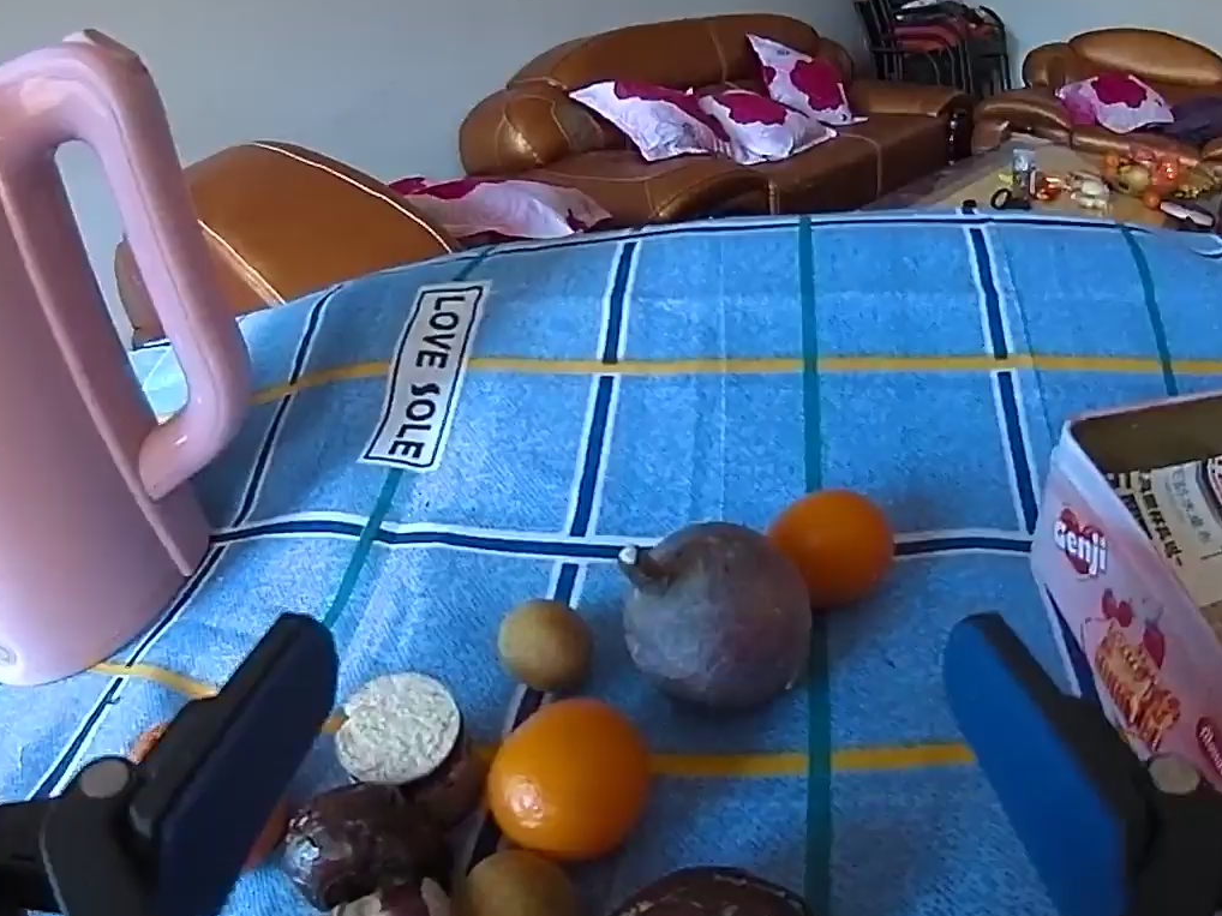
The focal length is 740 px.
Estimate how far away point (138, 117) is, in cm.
17.6
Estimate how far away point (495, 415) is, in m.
0.277
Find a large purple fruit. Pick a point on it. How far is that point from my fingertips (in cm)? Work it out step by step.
Where the fingertips would meet: at (635, 601), depth ≈ 13.1 cm
Large purple fruit: at (720, 610), depth ≈ 16.3 cm
Forward = object depth - fingertip depth = 16.3 - 13.1 = 3.2 cm
Right of the fingertips ≈ 1.9 cm
Down from the fingertips ≈ 1.1 cm
Total distance = sqrt(forward^2 + right^2 + down^2) = sqrt(3.2^2 + 1.9^2 + 1.1^2) = 3.9 cm
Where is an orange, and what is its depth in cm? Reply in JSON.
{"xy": [568, 784], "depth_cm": 13.9}
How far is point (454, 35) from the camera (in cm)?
217.2
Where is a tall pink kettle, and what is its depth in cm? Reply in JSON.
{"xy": [28, 480], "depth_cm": 18.6}
